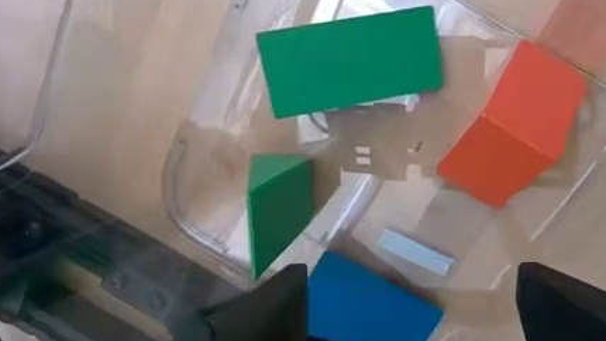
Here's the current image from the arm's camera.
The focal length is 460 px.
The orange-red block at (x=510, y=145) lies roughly 7.3 cm from the fingertips.
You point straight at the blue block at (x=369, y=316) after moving 0.8 cm left and 6.4 cm down.
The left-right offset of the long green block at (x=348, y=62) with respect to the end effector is 1.7 cm left.
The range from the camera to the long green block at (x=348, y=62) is 16.7 cm.
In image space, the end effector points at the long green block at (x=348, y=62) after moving up.
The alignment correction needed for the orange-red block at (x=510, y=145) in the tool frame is 3.9 cm right and 2.2 cm up.
